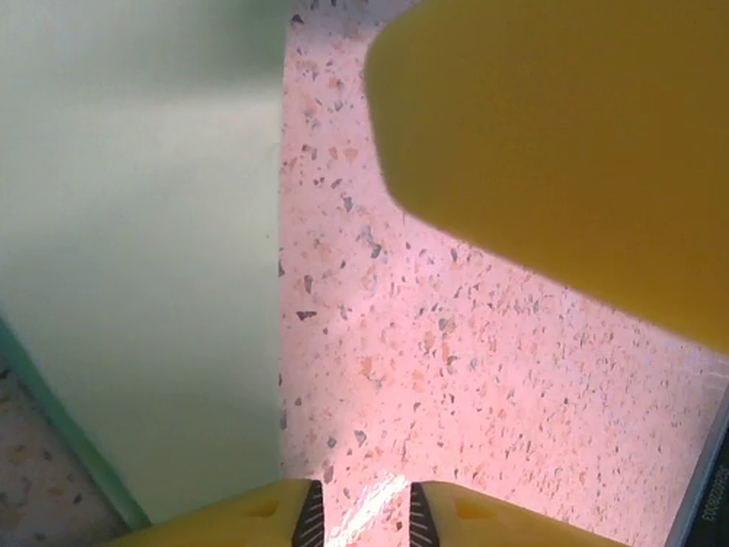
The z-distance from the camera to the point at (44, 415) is 7 centimetres.
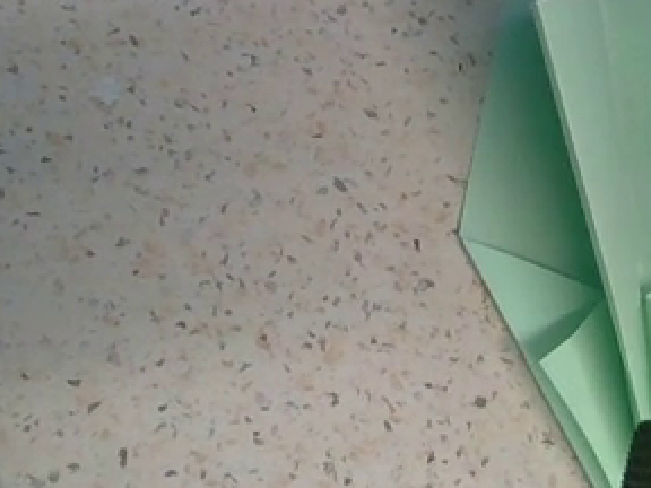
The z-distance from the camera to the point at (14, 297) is 22 centimetres.
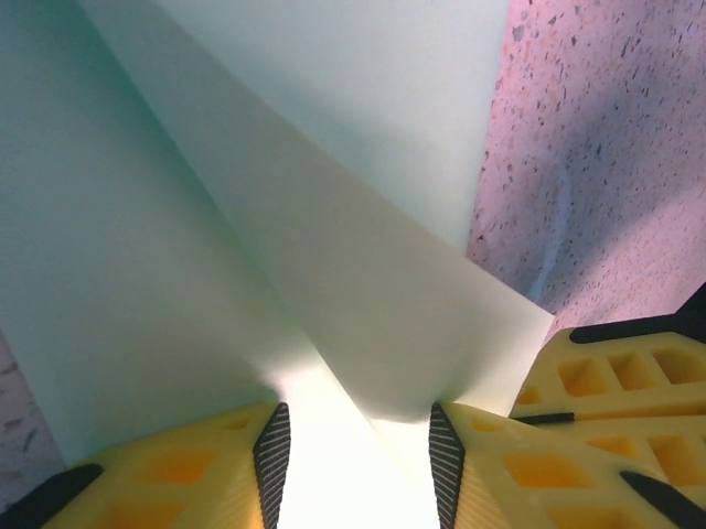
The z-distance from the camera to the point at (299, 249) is 8 centimetres.
